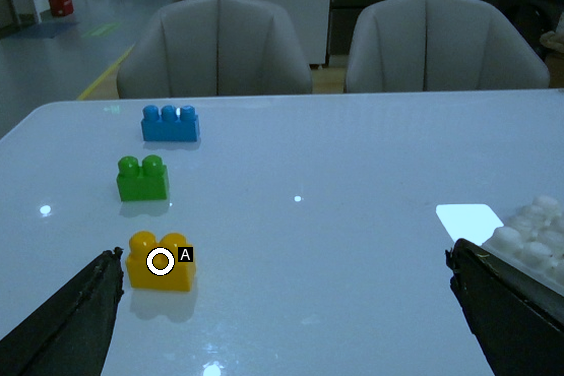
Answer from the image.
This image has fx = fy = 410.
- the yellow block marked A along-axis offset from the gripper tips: 0.217 meters
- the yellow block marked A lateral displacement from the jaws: Left: 0.085 meters
